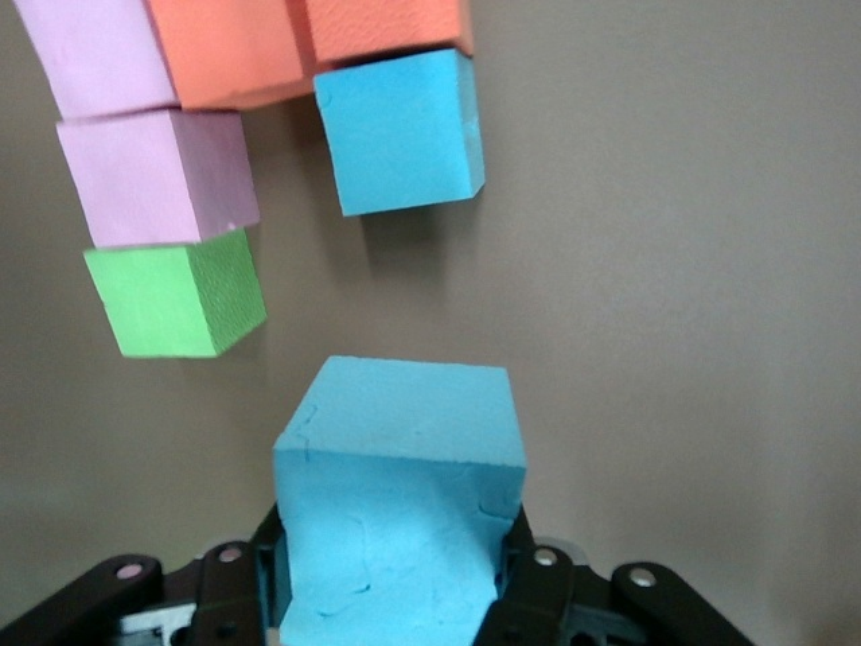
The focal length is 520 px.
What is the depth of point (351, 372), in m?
0.156
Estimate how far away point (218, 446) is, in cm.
37.4
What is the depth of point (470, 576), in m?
0.128
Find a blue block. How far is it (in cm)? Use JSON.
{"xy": [397, 491], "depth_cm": 12.2}
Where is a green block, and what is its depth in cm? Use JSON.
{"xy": [175, 295], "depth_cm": 26.5}
